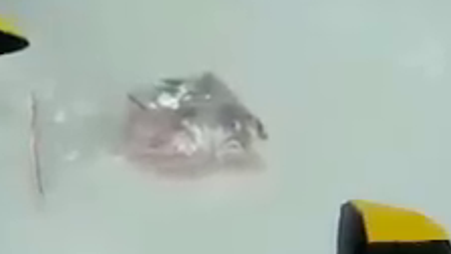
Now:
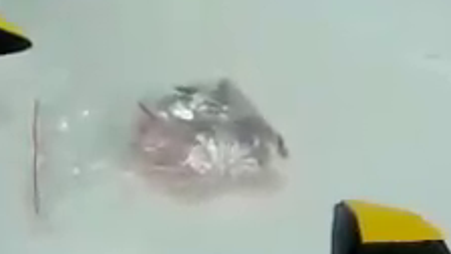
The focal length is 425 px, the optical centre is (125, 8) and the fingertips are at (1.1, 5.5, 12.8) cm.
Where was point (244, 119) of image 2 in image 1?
[226, 106]
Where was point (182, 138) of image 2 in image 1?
[169, 125]
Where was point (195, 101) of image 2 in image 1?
[181, 91]
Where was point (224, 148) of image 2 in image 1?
[208, 131]
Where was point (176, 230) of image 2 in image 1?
[167, 209]
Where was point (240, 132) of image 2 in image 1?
[222, 117]
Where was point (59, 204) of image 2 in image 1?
[57, 193]
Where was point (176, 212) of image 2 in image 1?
[168, 197]
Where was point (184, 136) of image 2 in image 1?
[171, 123]
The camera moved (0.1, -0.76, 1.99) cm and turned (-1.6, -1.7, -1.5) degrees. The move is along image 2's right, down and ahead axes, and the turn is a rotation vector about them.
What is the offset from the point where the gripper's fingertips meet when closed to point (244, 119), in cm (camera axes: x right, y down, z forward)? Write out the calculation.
Same point in image 1: (226, 106)
Lens distortion: too large to triangulate
Depth by eye: about 21.8 cm
Right of the camera: about 6.4 cm
Down from the camera: about 6.0 cm
Offset = (right, down, depth) - fingertips = (6.4, 6.0, 21.8) - (1.1, 5.5, 12.8) = (5.3, 0.5, 9.0) cm
Between the fingers? no
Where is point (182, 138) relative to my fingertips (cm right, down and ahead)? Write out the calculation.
Same point in image 1: (169, 125)
Lens distortion: small
Without the rotation = (169, 125) rotated by (1.6, 1.7, 1.5) degrees = (179, 114)
Disparity in y = 114 - 138 = -24 px
Pixels from centre = 114 - 8 = 106 px
Depth = (focal length * move down - pixels from centre * move ahead) / disparity = (425 * (-0.76) - 106 * 1.99) / (-24) = (-323 - 210.94) / (-24) = -533.94 / (-24) = 22.2 cm
Right of the camera: about 3.1 cm
Down from the camera: about 7.0 cm
Offset = (right, down, depth) - fingertips = (3.1, 7.0, 22.2) - (1.1, 5.5, 12.8) = (2.0, 1.5, 9.4) cm
Between the fingers? no
